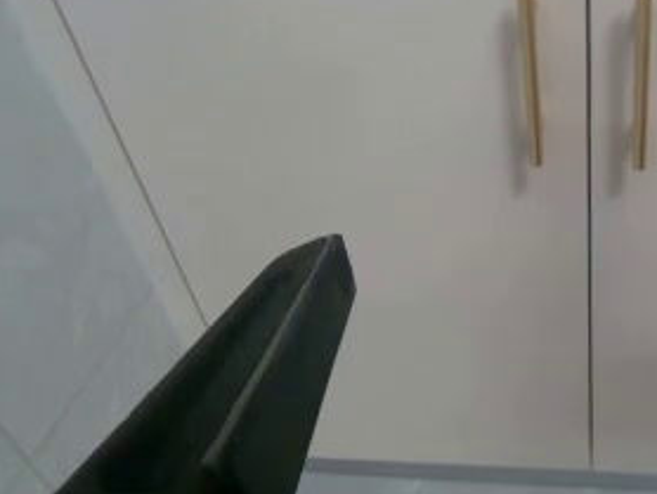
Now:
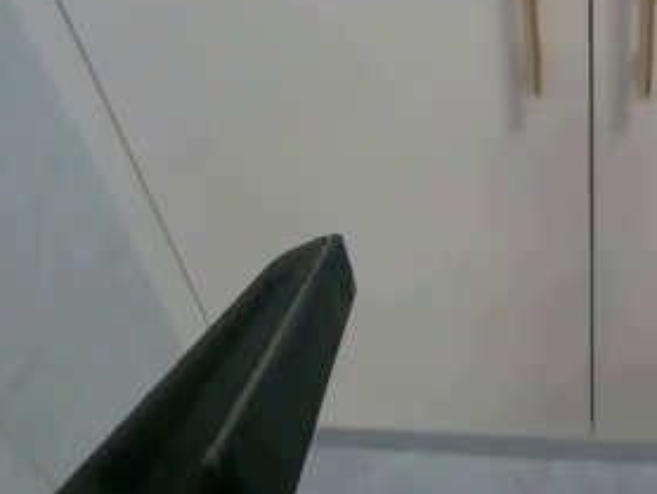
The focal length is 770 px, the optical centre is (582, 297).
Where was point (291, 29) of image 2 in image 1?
[307, 101]
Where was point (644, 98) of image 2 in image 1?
[638, 166]
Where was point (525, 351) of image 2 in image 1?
[527, 388]
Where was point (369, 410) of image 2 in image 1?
[373, 439]
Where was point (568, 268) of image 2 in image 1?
[567, 314]
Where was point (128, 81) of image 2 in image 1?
[152, 146]
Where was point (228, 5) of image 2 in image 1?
[247, 80]
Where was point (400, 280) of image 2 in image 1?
[408, 324]
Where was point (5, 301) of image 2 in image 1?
[39, 356]
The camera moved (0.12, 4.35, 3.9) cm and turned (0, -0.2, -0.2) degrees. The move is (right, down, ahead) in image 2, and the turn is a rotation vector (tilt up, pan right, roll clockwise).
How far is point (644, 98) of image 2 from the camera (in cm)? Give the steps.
Match in image 1: (638, 166)
Lens distortion: small
Without the rotation = (638, 166) rotated by (0, 0.2, 0.2) degrees = (641, 166)
Shift in y = 166 − 98 = 68 px
Pixels from centre = 166 − 297 = -131 px
Depth = (focal length × move down − pixels from centre × move ahead) / shift = (770 × 4.35 − (-131) × 3.9) / 68 = (3349.5 − (-510.9)) / 68 = 3860.4 / 68 = 56.8 cm
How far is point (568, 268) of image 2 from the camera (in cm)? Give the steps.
Match in image 1: (567, 314)
Lens distortion: small
Without the rotation = (567, 314) rotated by (0, 0.2, 0.2) degrees = (570, 314)
Shift in y = 314 − 268 = 46 px
Pixels from centre = 314 − 297 = 17 px
Depth = (focal length × move down − pixels from centre × move ahead) / shift = (770 × 4.35 − 17 × 3.9) / 46 = (3349.5 − 66.3) / 46 = 3283.2 / 46 = 71.4 cm
